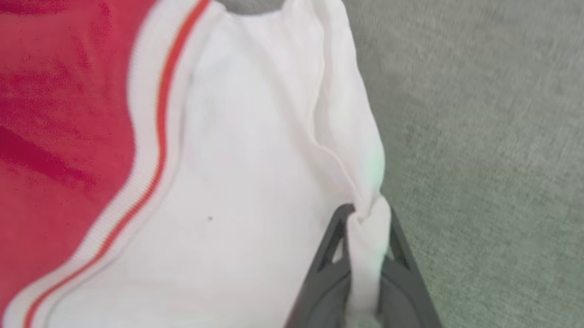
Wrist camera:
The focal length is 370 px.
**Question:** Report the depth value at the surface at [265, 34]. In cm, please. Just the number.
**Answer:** 13.7

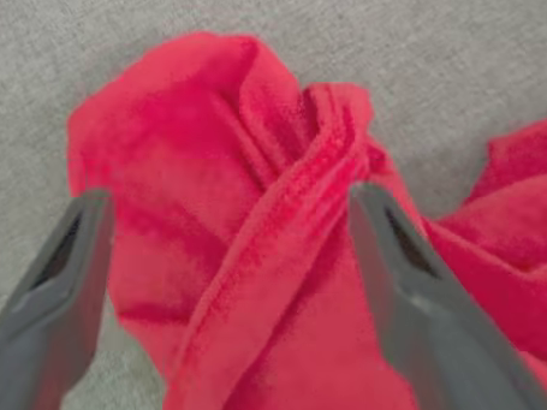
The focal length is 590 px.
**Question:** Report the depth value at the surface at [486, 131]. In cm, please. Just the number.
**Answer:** 20.7

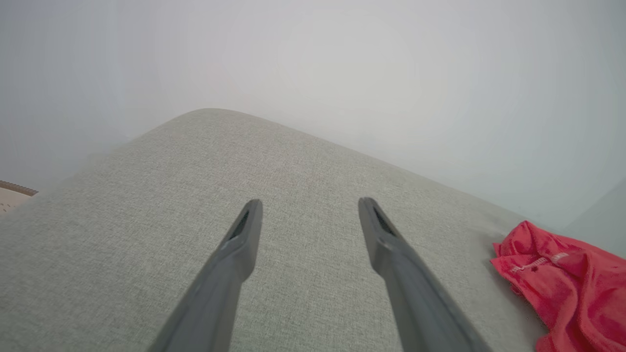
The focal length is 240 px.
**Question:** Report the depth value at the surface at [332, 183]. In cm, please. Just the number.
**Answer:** 33.9

